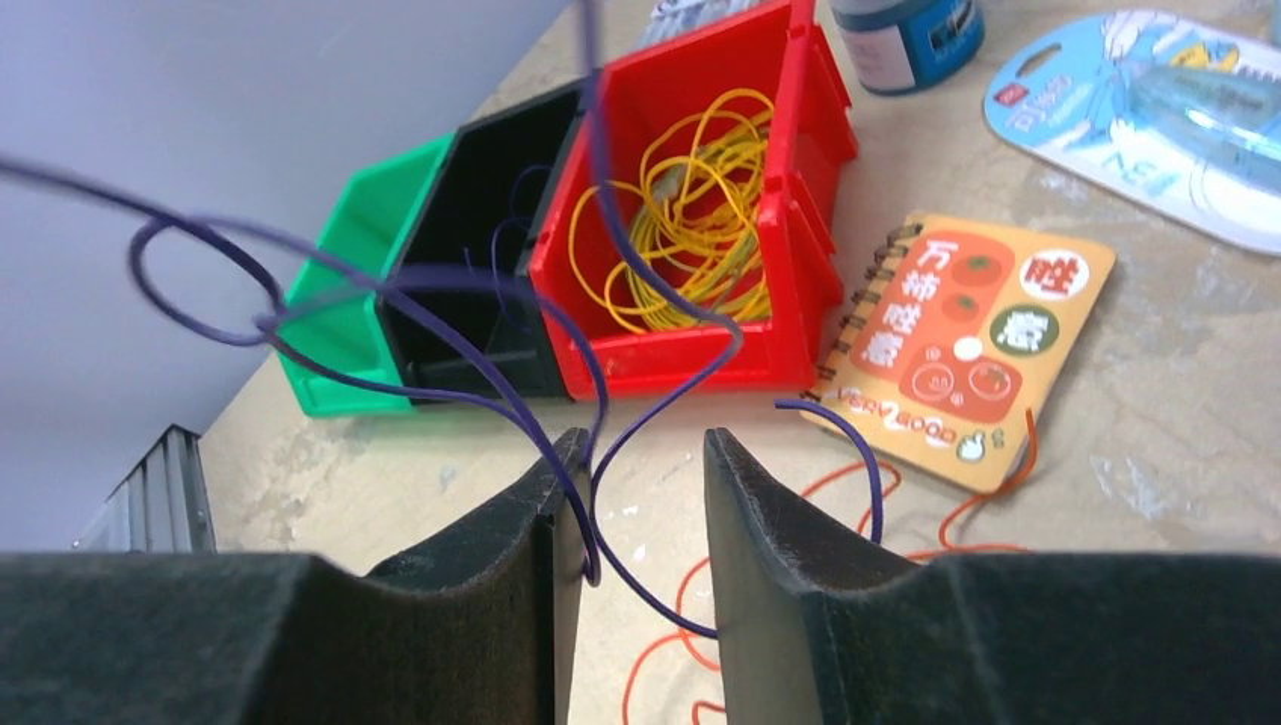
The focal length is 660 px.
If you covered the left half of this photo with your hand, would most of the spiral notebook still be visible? yes
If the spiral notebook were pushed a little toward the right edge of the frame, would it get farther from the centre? yes
